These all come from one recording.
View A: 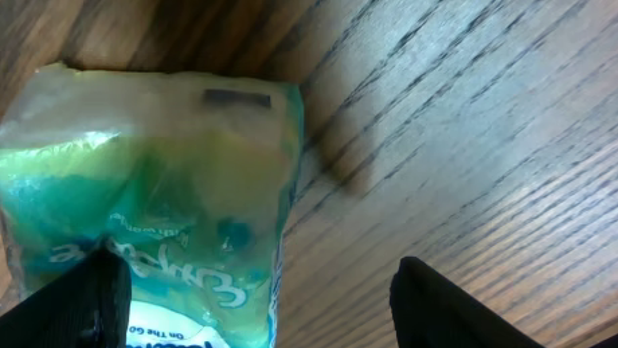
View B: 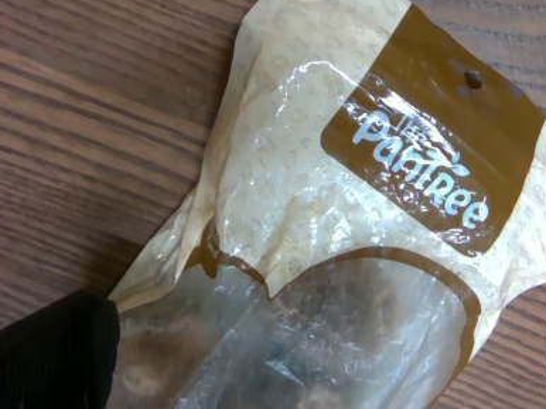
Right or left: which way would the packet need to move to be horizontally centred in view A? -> right
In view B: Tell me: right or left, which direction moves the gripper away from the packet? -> left
